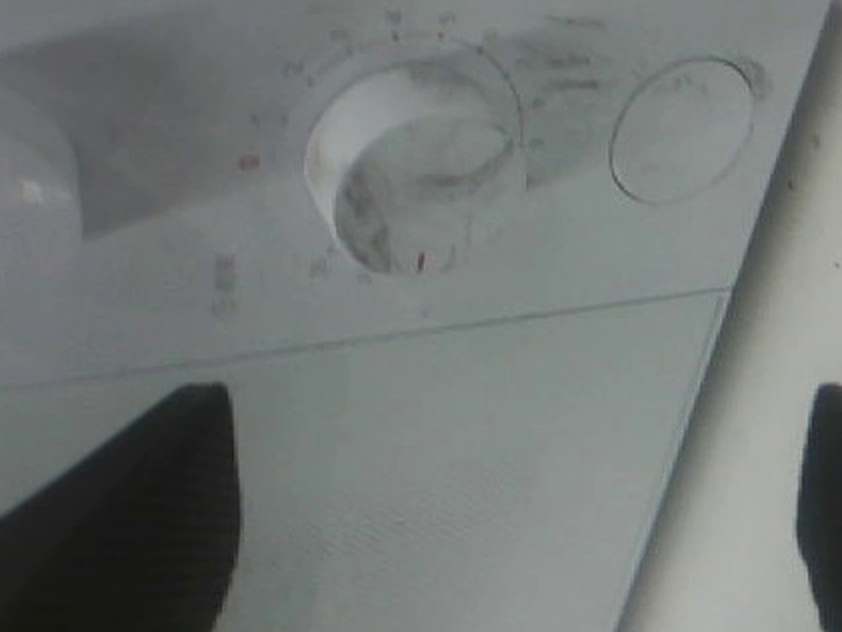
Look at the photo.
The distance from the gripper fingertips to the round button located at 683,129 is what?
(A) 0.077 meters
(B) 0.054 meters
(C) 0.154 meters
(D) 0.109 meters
(D) 0.109 meters
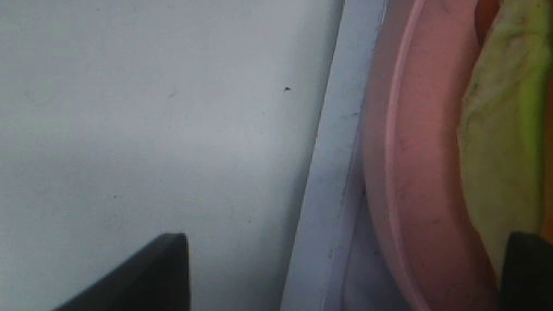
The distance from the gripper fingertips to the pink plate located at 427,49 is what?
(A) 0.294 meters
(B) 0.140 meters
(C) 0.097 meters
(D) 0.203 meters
(C) 0.097 meters
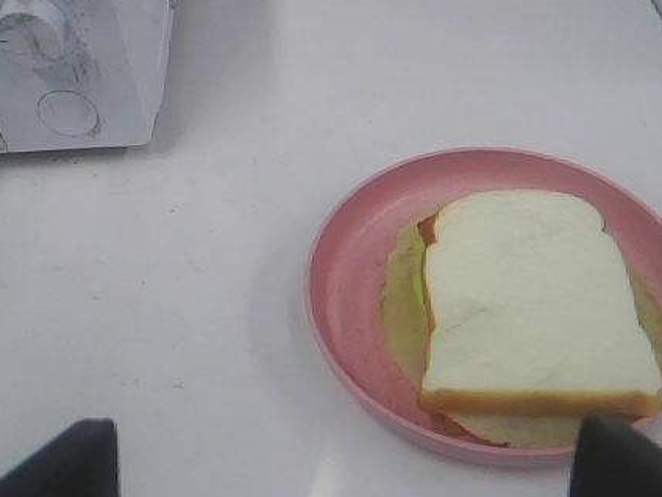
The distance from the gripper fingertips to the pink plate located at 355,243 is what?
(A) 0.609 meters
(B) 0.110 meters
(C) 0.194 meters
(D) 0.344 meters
(D) 0.344 meters
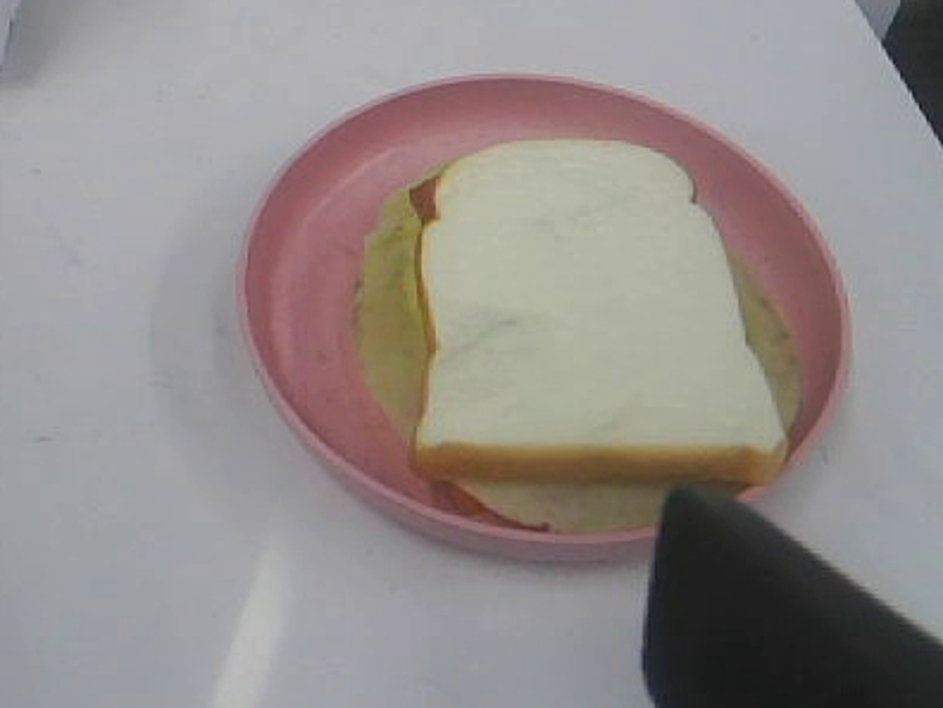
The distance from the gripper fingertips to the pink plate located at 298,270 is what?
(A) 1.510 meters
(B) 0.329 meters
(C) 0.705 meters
(B) 0.329 meters
